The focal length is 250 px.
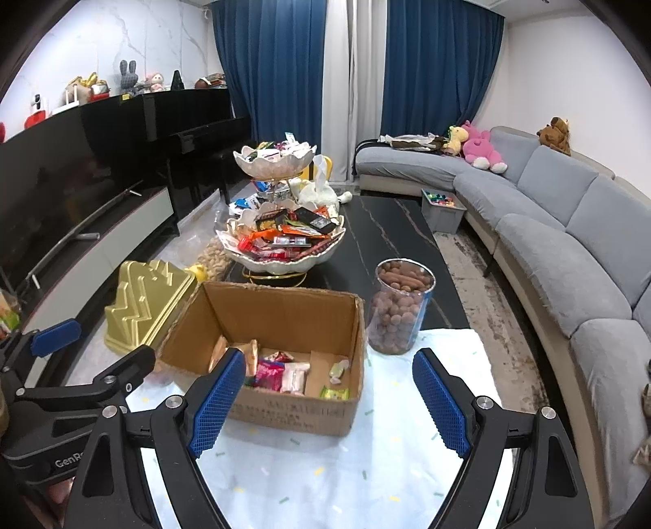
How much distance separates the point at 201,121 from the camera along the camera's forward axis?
1.73m

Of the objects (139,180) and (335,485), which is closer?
(335,485)

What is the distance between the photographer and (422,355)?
0.357 ft

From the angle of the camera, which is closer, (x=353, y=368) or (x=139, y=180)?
(x=353, y=368)

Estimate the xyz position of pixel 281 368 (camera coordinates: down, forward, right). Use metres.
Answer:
(0.126, 0.342, -0.068)

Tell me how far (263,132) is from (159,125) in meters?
1.13

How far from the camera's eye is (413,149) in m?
1.74

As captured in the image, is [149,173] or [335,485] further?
[149,173]

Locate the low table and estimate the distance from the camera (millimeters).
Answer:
[391,240], 729 millimeters

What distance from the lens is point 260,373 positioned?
0.34 m

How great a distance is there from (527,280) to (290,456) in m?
1.07

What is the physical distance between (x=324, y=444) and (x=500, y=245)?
121.8cm

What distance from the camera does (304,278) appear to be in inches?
22.73

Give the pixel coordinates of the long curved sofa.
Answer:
(570, 228)

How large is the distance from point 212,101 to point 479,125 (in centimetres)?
273.8

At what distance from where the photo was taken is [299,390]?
0.34 metres

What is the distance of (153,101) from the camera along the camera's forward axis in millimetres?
1056

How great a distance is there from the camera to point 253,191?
7.322 feet

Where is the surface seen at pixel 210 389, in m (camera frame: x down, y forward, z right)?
(0.043, 0.085, -0.047)
